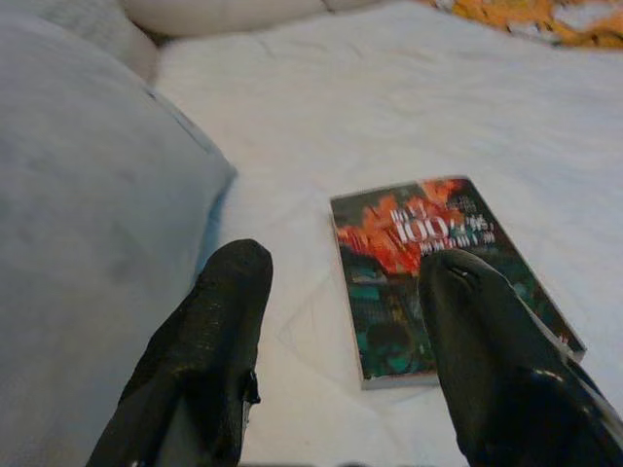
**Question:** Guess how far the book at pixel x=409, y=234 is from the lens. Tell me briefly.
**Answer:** 36.6 cm.

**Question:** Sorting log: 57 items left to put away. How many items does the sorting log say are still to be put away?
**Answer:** The log says 57 items are left to put away.

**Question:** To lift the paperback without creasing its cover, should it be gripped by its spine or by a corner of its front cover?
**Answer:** Spine

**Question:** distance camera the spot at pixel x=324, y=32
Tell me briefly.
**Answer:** I'd say 94.6 cm.

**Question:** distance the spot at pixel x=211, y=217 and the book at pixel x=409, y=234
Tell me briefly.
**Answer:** About 21.2 cm, straight-line.

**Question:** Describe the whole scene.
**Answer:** A paperback with a dark green and red cover lies on a white fabric surface, with two black gripper fingers in the foreground. A large pale blue-grey cushion-like shape fills the left side, and a patch of orange and yellow patterned material is at the top right.

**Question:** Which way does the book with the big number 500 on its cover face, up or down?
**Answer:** The number on the cover is 100, not 500, and the cover faces up.

